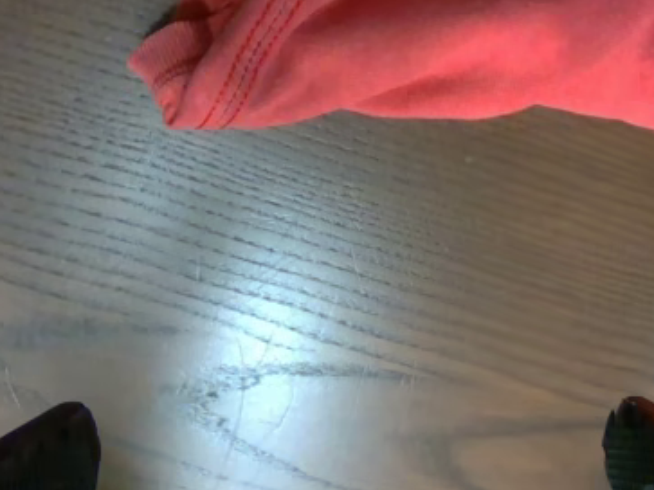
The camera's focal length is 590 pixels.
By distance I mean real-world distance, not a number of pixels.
the point at column 417, row 307 / the point at column 631, row 337 distance	10.0 cm.
camera-to-point at column 334, row 238 distance	22.5 cm.
real distance the point at column 510, row 433 to the point at column 334, row 238	13.4 cm.
Euclidean distance the point at column 74, row 307 to the point at column 323, row 271	9.8 cm.
excess range of the point at column 510, row 433 relative to the point at column 74, row 307	4.3 cm.
depth of the point at column 417, row 307	24.0 cm.
depth of the point at column 4, row 341	23.8 cm.
